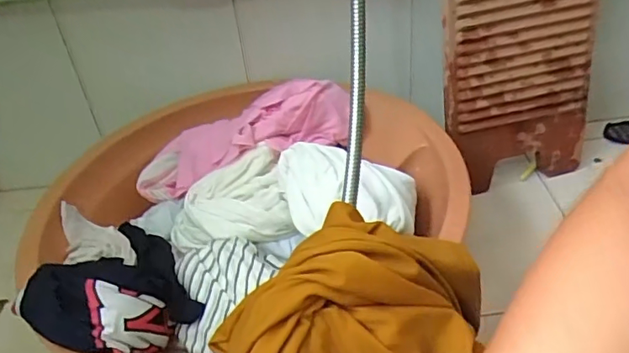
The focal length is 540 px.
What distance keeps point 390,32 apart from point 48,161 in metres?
0.61

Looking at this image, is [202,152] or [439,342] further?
[202,152]

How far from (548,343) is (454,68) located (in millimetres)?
487

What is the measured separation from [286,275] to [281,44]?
541 millimetres

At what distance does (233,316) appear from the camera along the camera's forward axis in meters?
0.42

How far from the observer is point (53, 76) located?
814 millimetres

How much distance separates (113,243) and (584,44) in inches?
24.96

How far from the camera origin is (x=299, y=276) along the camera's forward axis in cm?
38.8

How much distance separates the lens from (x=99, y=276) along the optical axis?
48.8 centimetres

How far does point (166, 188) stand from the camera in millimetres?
706

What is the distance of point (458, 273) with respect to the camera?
46.9 cm

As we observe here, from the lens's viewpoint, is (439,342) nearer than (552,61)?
Yes

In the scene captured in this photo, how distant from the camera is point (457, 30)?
0.67m

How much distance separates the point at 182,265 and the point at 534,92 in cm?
50.5

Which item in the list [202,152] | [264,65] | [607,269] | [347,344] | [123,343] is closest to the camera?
[607,269]

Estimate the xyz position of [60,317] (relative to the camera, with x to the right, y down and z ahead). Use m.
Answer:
(-0.224, 0.124, 0.474)

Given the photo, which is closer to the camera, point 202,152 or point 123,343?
point 123,343

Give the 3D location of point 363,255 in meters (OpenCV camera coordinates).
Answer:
(0.037, 0.059, 0.403)

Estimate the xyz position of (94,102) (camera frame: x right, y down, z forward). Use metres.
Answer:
(-0.346, -0.116, 0.848)

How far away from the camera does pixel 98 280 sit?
1.589 feet

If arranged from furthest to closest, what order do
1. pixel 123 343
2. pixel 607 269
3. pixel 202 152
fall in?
pixel 202 152 > pixel 123 343 > pixel 607 269

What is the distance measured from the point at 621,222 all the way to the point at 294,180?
1.094 ft

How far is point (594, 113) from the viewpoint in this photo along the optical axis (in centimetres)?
85.8
